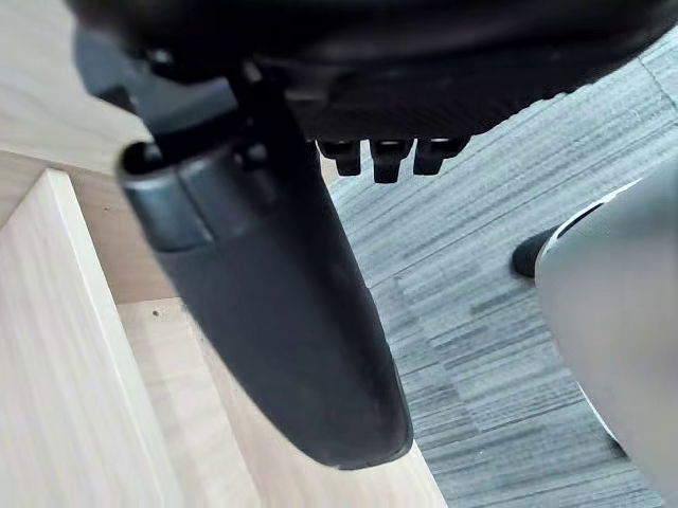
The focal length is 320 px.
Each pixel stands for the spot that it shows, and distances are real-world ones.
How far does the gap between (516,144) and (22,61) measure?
2.012 feet

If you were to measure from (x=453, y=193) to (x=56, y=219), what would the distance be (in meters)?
0.55

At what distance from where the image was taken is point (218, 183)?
4.4cm

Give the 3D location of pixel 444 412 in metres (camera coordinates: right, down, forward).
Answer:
(0.186, 0.291, 0.600)

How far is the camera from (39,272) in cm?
29.0

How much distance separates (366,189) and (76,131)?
0.47 metres

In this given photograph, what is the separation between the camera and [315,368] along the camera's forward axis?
2.39 inches

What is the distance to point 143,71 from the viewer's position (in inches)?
1.68

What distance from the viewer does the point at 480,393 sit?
1.882ft

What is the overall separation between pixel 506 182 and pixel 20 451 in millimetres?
729

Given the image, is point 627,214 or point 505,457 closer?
point 627,214

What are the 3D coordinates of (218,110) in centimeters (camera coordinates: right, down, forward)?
(-1.8, -2.0, 4.5)

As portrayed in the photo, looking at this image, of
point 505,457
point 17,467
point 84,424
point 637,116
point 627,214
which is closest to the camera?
point 627,214

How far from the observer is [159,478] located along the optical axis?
24.4 cm

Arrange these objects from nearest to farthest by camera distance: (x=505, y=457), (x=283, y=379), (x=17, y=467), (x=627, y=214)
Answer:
(x=283, y=379), (x=627, y=214), (x=17, y=467), (x=505, y=457)

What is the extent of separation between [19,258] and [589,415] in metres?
0.77

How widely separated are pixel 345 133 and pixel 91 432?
0.34 meters

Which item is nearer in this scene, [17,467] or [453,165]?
[17,467]

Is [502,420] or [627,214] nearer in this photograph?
[627,214]

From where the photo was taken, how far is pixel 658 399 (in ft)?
0.46

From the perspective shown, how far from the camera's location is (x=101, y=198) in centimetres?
34.1

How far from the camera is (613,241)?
166 millimetres

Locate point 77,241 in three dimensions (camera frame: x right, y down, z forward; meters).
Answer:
(-0.234, -0.013, 0.281)
